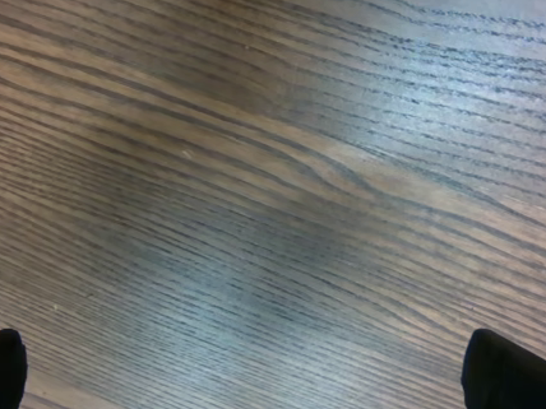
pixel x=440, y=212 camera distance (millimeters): 165
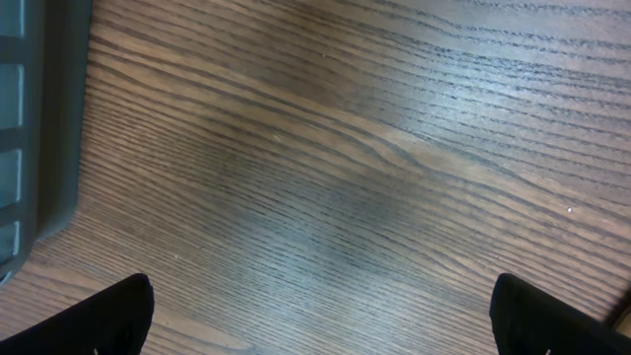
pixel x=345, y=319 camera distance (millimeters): 197
